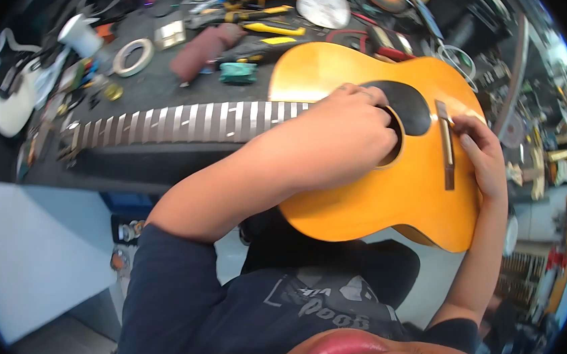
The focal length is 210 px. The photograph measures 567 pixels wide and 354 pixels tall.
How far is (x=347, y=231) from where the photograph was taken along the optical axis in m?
0.240

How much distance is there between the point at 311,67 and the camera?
25.0 cm

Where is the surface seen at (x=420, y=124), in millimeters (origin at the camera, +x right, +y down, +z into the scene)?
(274, -107, 338)

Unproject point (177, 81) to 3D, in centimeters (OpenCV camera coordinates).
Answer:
(-19.8, -18.1, 32.0)

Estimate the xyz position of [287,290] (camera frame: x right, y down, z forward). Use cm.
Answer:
(0.6, 16.4, 26.6)

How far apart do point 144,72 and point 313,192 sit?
0.413 m

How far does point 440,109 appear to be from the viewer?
0.260 metres

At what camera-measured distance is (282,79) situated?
248 mm

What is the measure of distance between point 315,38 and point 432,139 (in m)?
0.303

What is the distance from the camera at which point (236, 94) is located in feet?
1.093

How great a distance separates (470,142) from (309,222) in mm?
278

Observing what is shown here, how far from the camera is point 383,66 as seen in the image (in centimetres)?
26.3

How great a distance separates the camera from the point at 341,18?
365 millimetres

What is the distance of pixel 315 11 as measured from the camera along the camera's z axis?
1.154 feet

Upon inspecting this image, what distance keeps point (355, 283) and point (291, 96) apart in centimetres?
36.5

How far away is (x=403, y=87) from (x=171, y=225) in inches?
17.04

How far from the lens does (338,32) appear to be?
367 millimetres
